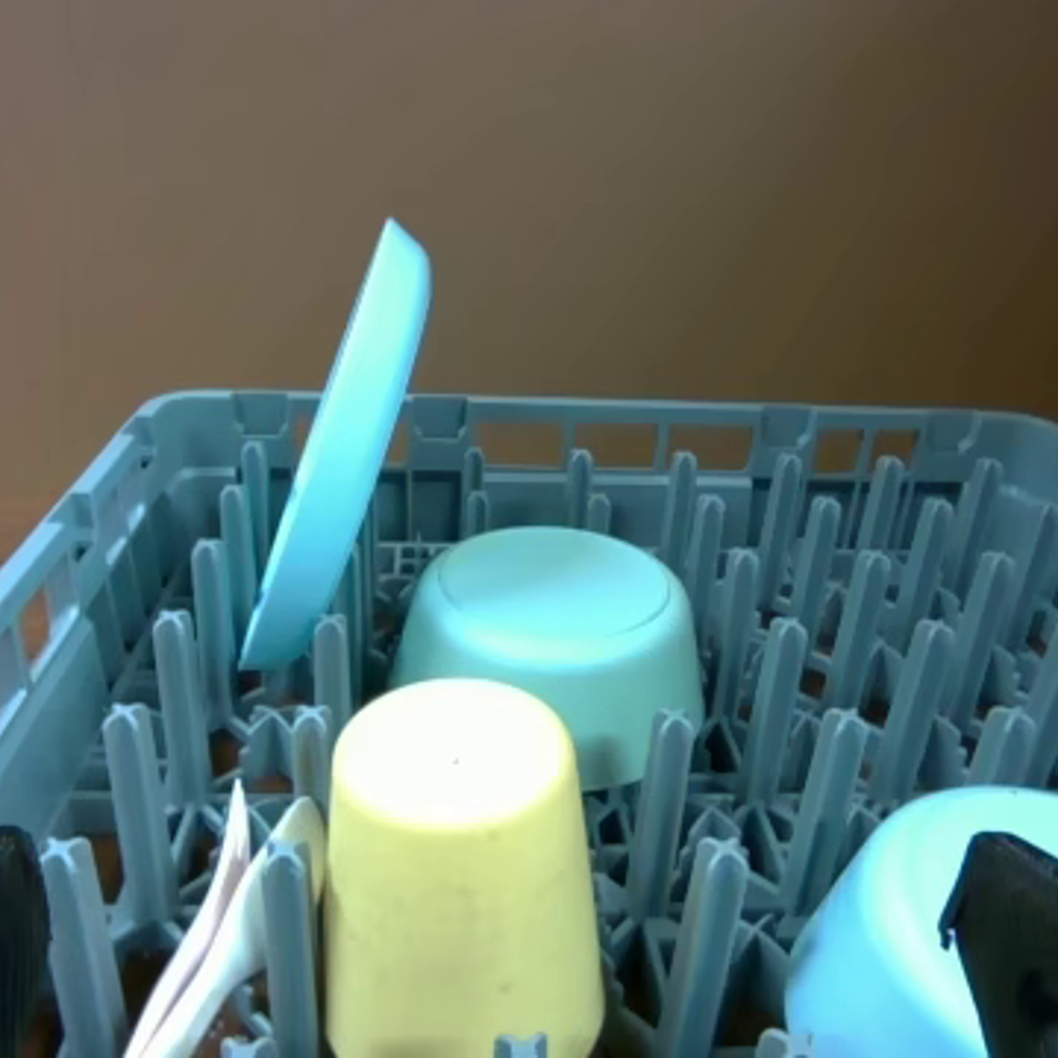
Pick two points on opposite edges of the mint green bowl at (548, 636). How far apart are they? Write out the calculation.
Physical size ~ 11.2 cm
Edges: (428, 568), (701, 717)
Size in pixels = sqrt((701 - 428)**2 + (717 - 568)**2) = 311 px
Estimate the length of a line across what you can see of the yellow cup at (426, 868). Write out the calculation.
Physical size ~ 6.2 cm
Edges: (327, 868), (589, 868)
Size in pixels = 589 - 327 = 262 px
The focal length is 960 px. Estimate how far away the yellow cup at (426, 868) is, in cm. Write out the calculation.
Depth = focal length * physical size / size in pixels = 960 * 6.2 / 262 = 22.7 cm
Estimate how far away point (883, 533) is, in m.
0.516
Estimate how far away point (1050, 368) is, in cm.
63.6
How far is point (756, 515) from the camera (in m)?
0.522
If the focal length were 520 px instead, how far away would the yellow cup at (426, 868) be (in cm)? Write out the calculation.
Depth = focal length * physical size / size in pixels = 520 * 6.2 / 262 = 12.3 cm
